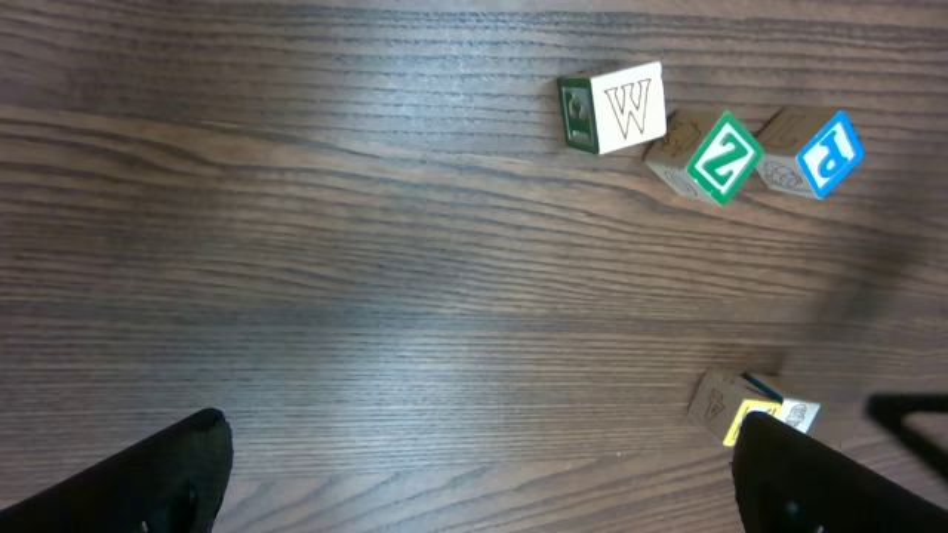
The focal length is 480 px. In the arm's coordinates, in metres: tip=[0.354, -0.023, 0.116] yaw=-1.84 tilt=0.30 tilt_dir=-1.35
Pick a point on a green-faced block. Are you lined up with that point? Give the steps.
Green-faced block: pixel (705, 156)
Going straight down, the gripper lands at: (396, 258)
Offset right in the picture ≈ 0.127 m
Offset up in the picture ≈ 0.046 m
Picture right, in the arm's axes = (cos(yaw), sin(yaw)) = (cos(-1.84), sin(-1.84)) = (-0.266, -0.964)
Picture up, in the arm's axes = (-sin(yaw), cos(yaw)) = (0.964, -0.266)
Move = offset right × picture right + offset up × picture up = 0.127 × (-0.266, -0.964) + 0.046 × (0.964, -0.266) = (0.011, -0.135) m
Target = tip + move = (0.354, -0.023) + (0.011, -0.135) = (0.365, -0.158) m
Length of the move = √(0.011² + (-0.135)²) = 0.135 m
Lined up (within 0.02 m)? 0.135 ≥ 0.02, so no
